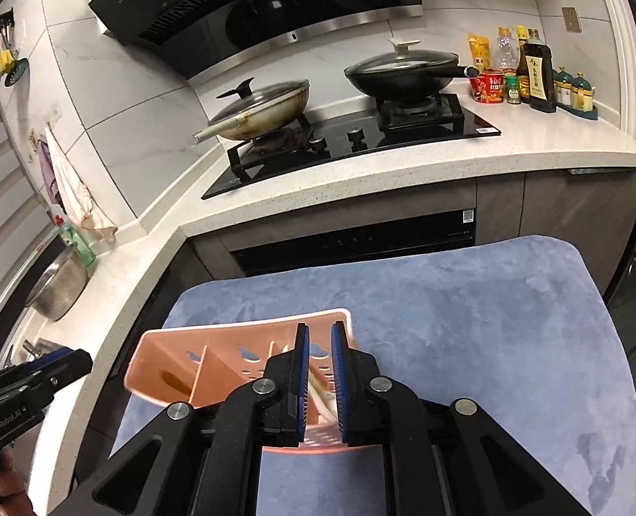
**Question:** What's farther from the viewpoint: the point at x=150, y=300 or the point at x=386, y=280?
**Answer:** The point at x=150, y=300.

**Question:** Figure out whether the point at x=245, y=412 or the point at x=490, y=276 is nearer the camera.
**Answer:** The point at x=245, y=412.

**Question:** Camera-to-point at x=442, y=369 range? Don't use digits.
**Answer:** Twenty-four centimetres.

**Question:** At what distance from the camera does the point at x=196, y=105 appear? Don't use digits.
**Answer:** Ninety-one centimetres.

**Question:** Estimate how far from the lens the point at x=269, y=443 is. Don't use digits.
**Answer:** Six centimetres.

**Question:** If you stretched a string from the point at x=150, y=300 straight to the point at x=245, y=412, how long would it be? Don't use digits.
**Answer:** Fifty-five centimetres.

